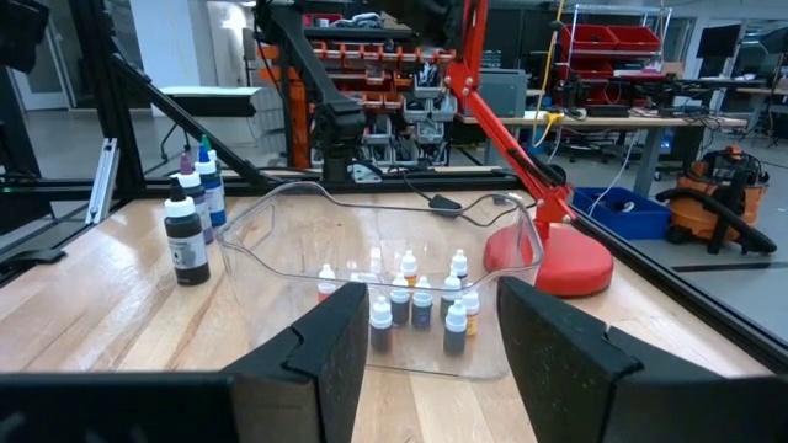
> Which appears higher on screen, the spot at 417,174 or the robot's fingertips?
the spot at 417,174
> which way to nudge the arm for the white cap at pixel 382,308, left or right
left
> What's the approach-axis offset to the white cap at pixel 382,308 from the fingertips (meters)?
~0.159 m
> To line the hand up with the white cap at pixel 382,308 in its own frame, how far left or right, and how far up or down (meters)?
0.020 m left, 0.107 m down
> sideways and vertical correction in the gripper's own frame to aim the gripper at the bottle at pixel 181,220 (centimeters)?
23.8 cm left, 8.8 cm down
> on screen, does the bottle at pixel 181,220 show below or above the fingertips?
above
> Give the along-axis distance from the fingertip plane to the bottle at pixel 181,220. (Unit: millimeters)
~296 mm
